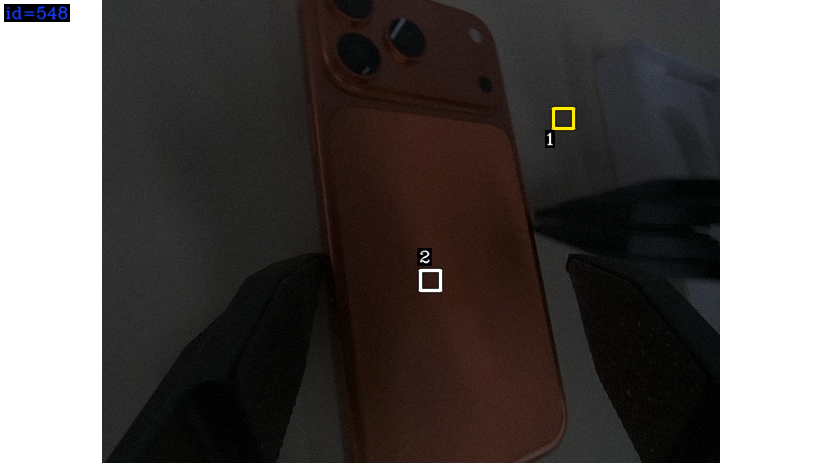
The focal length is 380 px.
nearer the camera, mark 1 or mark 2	Mark 2
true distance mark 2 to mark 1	122 millimeters
